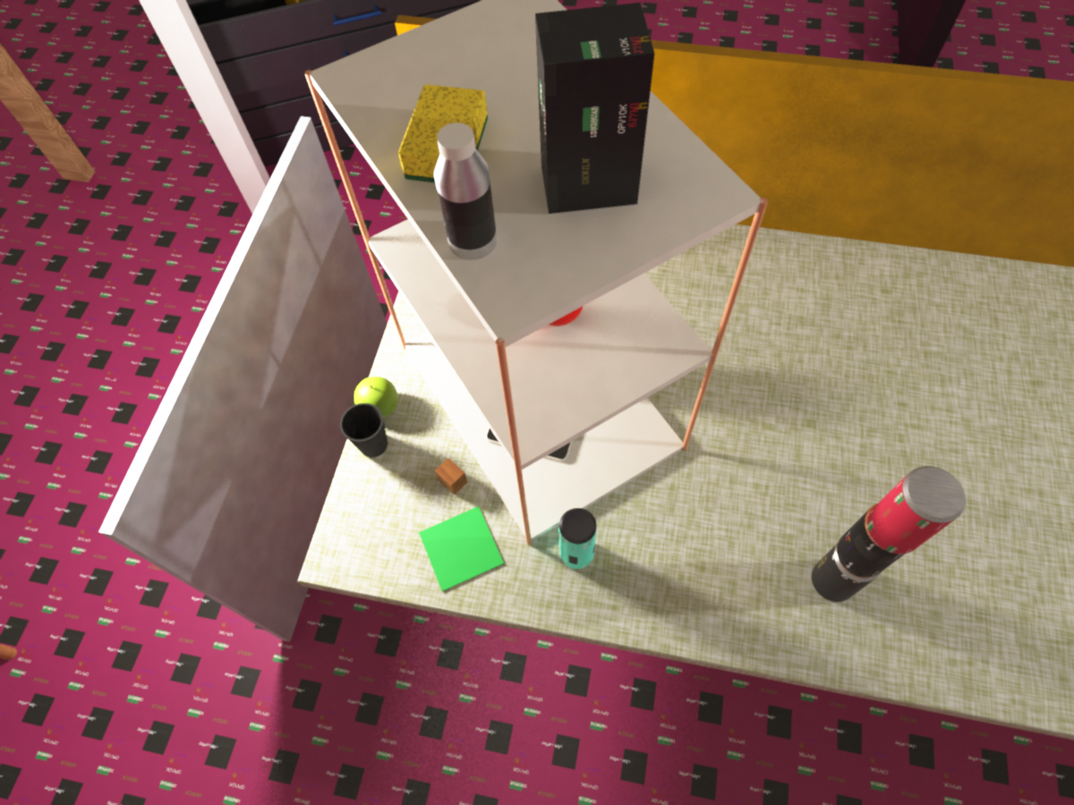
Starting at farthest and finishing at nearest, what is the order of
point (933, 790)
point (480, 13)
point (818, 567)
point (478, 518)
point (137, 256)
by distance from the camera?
point (137, 256) > point (933, 790) > point (478, 518) > point (818, 567) > point (480, 13)

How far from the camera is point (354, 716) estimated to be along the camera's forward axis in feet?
5.623

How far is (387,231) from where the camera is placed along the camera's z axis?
1.117 metres

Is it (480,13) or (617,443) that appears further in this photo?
(617,443)

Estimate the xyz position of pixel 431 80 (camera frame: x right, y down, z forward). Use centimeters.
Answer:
(-11.7, -35.9, 84.7)

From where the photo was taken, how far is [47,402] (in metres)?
2.131

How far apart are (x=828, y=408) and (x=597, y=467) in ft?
1.342

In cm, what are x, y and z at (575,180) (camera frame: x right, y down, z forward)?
(3.6, -20.8, 71.2)

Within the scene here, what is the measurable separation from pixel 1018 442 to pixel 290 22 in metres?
1.988

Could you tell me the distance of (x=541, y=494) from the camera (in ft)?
3.996

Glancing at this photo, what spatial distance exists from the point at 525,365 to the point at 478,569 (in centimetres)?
36.1

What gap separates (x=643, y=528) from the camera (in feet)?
3.935

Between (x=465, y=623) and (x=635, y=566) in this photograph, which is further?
(x=465, y=623)

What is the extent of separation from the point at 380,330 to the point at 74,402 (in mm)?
891

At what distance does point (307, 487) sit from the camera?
1754 mm

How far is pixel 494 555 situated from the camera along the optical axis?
3.884 feet

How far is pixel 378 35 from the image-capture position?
2.163 m
